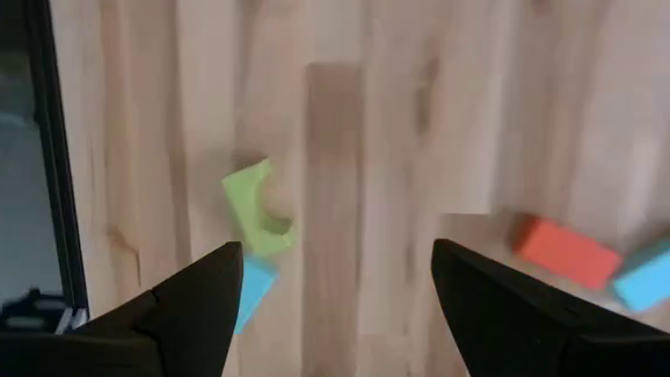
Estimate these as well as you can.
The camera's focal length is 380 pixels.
Q1. Which side of the lime green bar, left or right from the camera's view, can a gripper come in from sideways with no risk of bumping the blue block at column 642, row 284?
A1. Left.

Q2. Which side of the red-orange bar block at column 552, row 247, left or right from the camera's view, can a gripper come in from sideways with no risk of bumping the lime green bar?
A2. Right.

Q3. If a hook dragged the blue block at column 642, row 284 horizontally until it reached the nearer side edge of the picture, would it move right or left?
A3. Right.

